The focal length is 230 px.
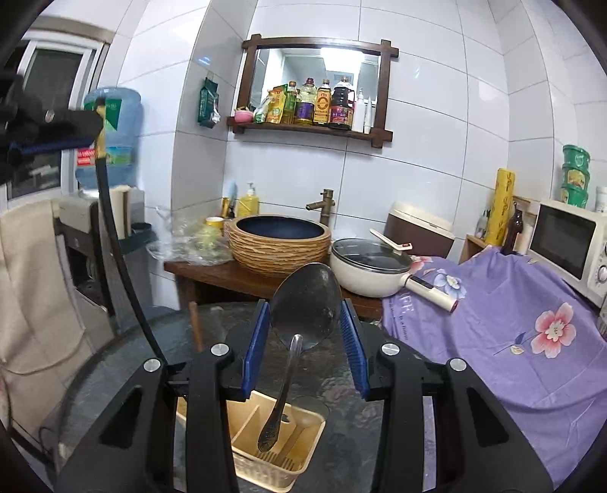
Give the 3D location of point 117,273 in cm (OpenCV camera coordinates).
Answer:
(-71.3, 11.1, 67.7)

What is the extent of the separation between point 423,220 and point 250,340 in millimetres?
882

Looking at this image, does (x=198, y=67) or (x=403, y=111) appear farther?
(x=403, y=111)

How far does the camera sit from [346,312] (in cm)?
10.7

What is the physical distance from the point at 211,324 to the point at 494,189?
1362 millimetres

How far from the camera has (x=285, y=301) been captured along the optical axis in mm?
130

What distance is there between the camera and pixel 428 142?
0.904 meters

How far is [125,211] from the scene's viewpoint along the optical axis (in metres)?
0.599

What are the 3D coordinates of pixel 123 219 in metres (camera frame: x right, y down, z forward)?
(-0.592, -0.084, 0.595)

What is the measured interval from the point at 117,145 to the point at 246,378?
0.922 metres

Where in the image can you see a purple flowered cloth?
[505,322]

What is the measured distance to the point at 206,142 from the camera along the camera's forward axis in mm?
890

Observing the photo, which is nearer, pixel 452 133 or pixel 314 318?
pixel 314 318

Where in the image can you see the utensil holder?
(304,443)

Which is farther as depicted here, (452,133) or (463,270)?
(452,133)

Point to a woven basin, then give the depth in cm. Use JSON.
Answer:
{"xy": [278, 243], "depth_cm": 70.6}

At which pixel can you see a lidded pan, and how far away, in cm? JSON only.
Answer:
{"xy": [370, 269], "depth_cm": 65.7}

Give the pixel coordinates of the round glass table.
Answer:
(113, 379)

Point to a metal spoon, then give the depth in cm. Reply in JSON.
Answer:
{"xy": [304, 299], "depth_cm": 12.9}

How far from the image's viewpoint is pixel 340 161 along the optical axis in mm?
1009

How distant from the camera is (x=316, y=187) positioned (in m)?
1.063

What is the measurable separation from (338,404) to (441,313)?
431mm

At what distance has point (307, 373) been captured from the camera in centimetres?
41.1
